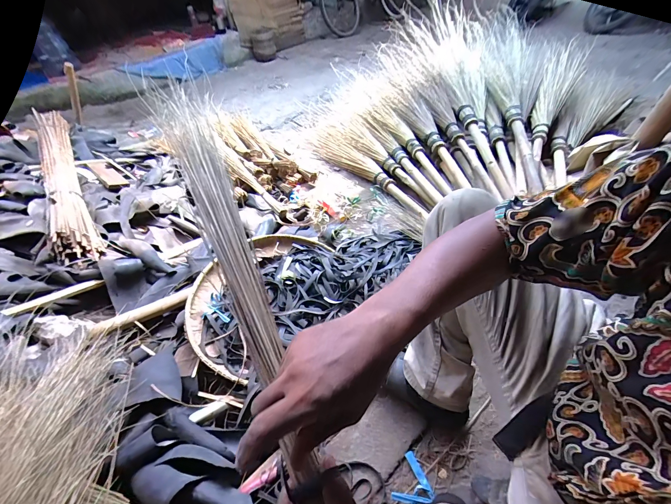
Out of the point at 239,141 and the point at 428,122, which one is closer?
the point at 428,122

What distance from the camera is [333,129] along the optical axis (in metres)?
1.571

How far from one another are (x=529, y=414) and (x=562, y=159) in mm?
1216

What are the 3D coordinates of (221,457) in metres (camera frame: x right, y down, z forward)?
(-0.236, 0.423, 0.599)

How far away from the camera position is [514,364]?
1.370 ft

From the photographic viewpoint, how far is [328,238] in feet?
3.853

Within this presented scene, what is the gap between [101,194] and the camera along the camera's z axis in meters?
1.243

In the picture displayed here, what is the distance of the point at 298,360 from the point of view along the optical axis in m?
0.253

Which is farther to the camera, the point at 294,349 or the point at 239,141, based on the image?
the point at 239,141

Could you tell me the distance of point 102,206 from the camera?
3.678 ft

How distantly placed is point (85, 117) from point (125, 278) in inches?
66.42

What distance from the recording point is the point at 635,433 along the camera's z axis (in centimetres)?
23.2

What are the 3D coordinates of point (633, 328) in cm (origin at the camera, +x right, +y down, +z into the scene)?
(22.3, 5.7, 21.8)

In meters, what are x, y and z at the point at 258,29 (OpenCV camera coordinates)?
(-0.567, -1.648, 2.150)

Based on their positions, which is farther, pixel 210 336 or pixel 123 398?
pixel 210 336

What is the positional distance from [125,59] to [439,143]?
2354 mm

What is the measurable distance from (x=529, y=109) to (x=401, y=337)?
1.521m

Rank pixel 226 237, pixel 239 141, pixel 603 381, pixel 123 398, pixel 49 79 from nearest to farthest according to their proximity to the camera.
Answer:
pixel 603 381 → pixel 226 237 → pixel 123 398 → pixel 239 141 → pixel 49 79

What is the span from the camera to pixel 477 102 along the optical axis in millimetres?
1372

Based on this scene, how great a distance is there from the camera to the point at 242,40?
2210 mm

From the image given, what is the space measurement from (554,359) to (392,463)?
37.7 cm

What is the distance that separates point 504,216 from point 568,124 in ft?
4.844

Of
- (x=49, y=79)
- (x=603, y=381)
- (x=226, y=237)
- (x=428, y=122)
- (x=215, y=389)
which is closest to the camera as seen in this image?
(x=603, y=381)
